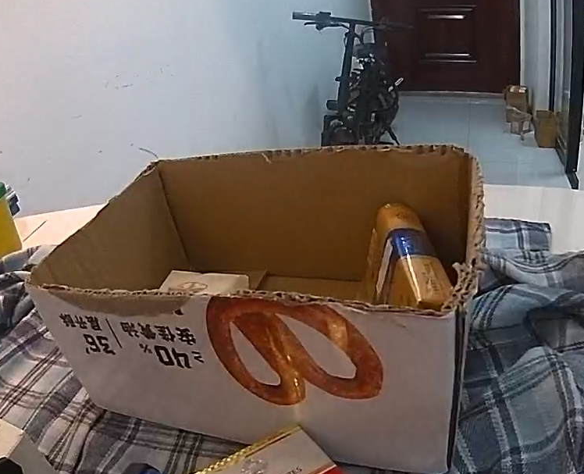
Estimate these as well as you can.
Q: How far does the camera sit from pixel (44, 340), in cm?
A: 33.9 cm.
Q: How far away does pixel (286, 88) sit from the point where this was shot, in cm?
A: 219.1 cm.
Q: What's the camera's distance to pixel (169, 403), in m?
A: 0.222 m.
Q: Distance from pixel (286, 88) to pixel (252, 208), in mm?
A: 2005 mm.
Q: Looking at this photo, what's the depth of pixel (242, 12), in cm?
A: 175.6 cm.
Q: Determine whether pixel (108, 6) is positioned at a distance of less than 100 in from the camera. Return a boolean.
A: True
